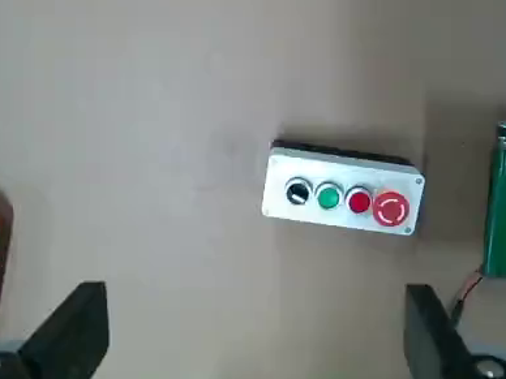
[INFO] the small red button at (390, 205) width estimate (millimeters): 37
[INFO] 3D dist the control box at (317, 185) to the small red button at (390, 205) (millimeters): 80
[INFO] the control box distance from lens (millimeters): 549
[INFO] the small red button at (390, 205) depth from viewpoint (millimeters): 539
